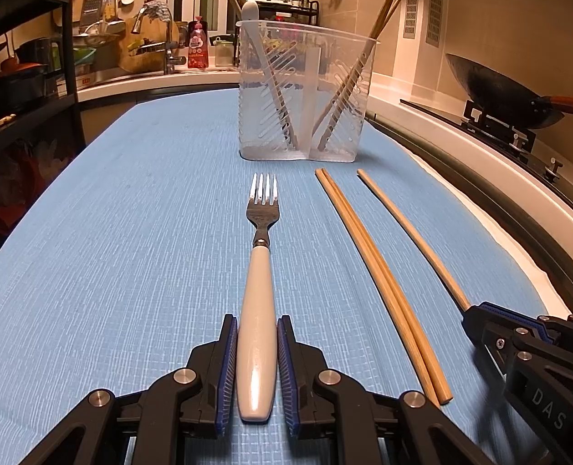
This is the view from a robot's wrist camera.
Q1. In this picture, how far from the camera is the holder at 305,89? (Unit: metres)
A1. 0.268

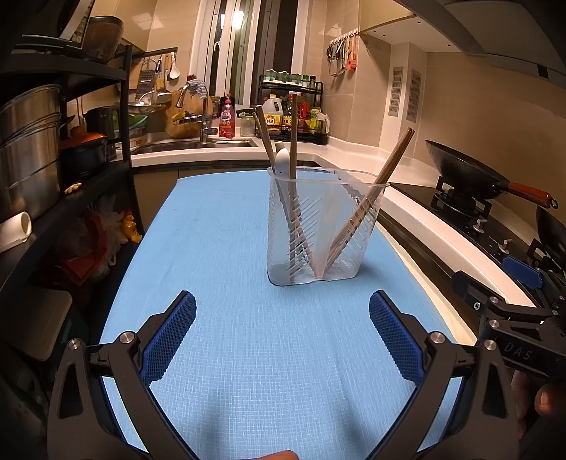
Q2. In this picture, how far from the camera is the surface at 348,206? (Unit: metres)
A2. 0.256

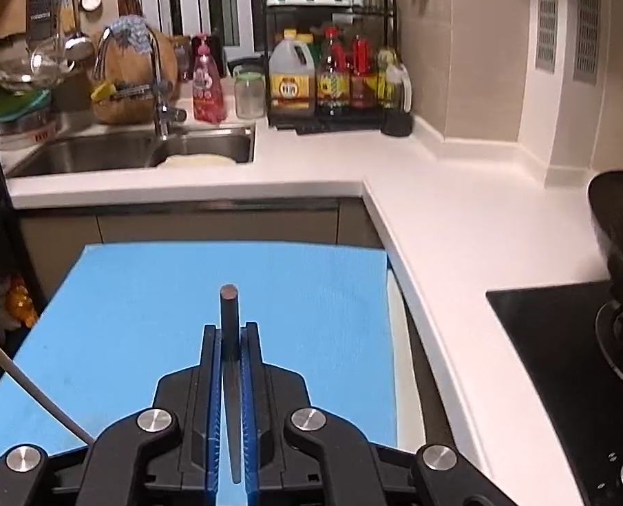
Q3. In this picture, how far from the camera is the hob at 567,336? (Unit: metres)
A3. 0.469

